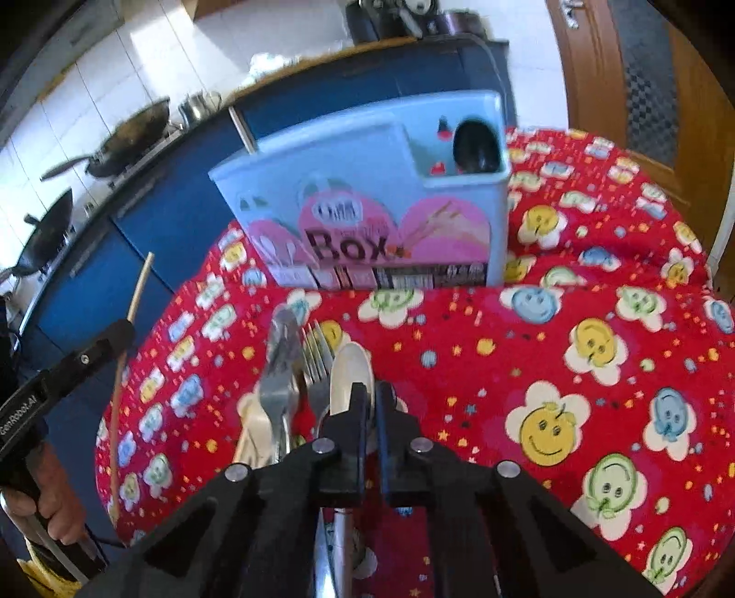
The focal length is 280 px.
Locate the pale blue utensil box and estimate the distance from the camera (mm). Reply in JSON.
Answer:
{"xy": [368, 203], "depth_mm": 140}

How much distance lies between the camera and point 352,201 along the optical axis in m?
0.14

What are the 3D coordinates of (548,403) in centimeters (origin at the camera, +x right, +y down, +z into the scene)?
(8.1, 3.8, 10.5)

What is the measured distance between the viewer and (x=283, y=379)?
0.15 metres

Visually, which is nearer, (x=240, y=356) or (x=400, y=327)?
(x=400, y=327)

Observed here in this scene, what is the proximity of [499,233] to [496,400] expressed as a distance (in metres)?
0.09

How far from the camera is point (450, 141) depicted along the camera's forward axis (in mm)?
148

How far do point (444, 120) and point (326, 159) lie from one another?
8.2 cm

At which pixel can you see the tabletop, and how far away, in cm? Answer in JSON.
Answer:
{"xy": [597, 322], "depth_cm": 11.5}

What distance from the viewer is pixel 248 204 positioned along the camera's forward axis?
167 mm

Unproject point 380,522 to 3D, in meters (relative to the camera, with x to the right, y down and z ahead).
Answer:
(0.005, 0.087, 0.098)

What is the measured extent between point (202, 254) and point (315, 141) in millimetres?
618

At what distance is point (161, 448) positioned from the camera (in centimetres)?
16.4

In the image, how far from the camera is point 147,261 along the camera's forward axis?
0.14 meters

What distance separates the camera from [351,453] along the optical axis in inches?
3.08

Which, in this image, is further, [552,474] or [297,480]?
[552,474]

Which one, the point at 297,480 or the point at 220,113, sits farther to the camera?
the point at 220,113

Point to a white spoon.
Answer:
(352, 377)

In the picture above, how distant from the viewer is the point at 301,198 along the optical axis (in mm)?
148
